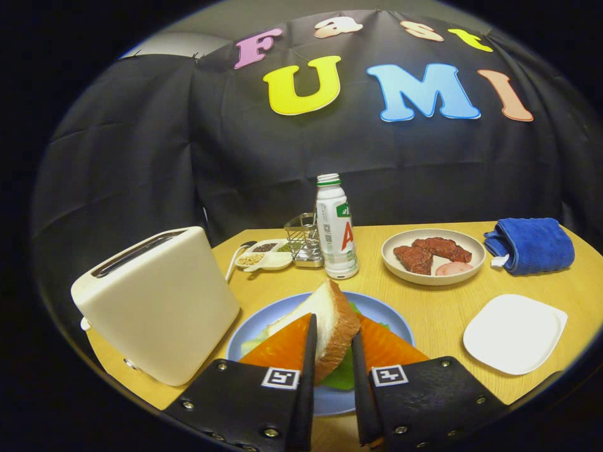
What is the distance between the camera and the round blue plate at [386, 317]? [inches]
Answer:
8.2
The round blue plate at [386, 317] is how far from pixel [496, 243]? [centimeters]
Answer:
32.4
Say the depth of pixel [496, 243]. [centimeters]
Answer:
28.2
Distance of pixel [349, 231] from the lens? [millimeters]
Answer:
344
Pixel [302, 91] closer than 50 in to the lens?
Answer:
yes
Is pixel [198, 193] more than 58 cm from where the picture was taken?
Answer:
yes
